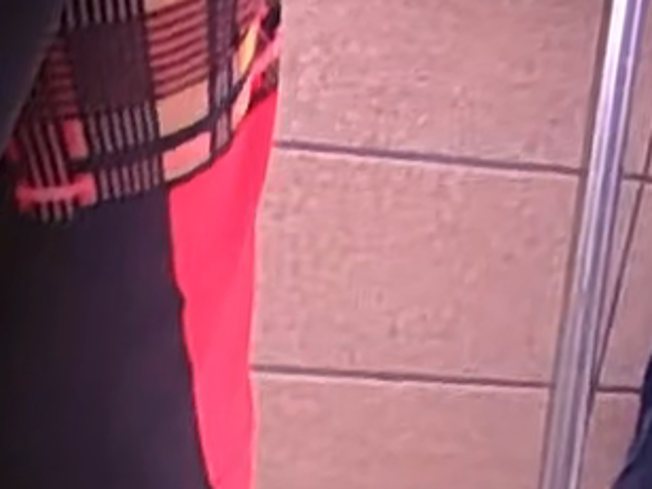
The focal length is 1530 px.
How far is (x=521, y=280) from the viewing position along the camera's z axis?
1.055 meters

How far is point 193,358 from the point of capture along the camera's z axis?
30.1 centimetres

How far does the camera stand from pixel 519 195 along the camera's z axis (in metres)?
1.056

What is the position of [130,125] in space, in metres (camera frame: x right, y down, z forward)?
(-0.035, -0.021, 0.272)

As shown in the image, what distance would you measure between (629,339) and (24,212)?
2.743 feet

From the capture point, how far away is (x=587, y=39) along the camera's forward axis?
97.5 centimetres

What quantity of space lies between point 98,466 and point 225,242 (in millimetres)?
51

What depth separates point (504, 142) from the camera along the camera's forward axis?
1.030 m

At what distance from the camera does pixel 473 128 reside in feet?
3.387

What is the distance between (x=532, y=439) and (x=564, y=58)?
0.911ft

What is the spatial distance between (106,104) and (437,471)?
2.925 feet

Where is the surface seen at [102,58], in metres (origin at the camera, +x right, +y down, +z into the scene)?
(-0.039, -0.032, 0.266)

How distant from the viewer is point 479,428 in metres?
1.120

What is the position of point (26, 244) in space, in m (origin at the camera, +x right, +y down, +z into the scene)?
(-0.054, 0.000, 0.274)

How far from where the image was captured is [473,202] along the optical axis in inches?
42.10

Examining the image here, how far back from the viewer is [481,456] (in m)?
1.116

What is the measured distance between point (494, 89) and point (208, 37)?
75.3 cm

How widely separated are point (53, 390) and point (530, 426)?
83.6 centimetres
